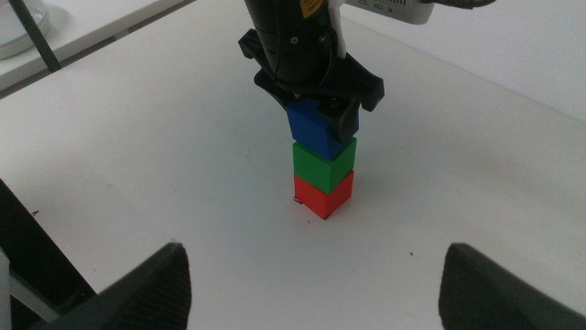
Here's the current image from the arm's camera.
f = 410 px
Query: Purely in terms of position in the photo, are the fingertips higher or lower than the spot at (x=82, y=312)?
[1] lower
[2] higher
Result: 2
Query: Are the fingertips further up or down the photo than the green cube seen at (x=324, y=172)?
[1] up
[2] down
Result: 2
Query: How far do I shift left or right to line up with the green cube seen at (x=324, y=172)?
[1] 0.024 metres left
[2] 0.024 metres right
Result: 2
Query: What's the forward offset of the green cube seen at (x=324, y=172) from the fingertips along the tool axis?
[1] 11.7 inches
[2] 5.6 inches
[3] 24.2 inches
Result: 1
